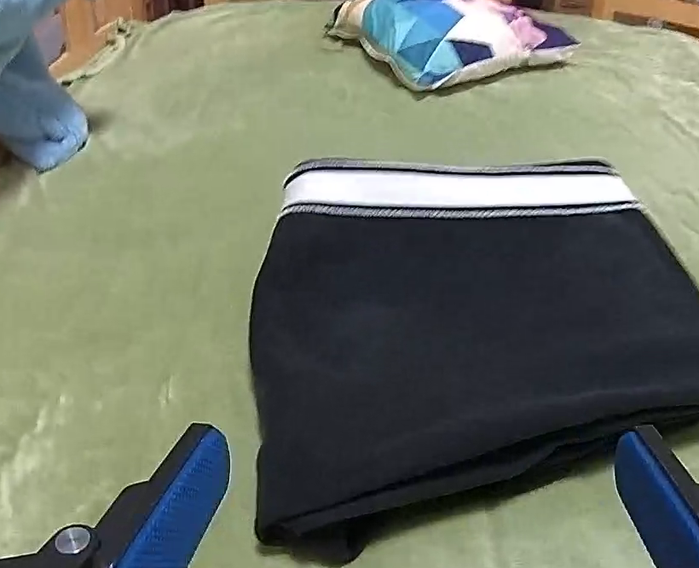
Need depth of the black pants at pixel (474,335) from the camera. Answer: 13 inches
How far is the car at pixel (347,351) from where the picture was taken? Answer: I can't find the car in this picture.
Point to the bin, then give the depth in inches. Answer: I can't find the bin in this picture.
The colourful pillow at pixel (451,32) is how far from the camera? Answer: 28 inches
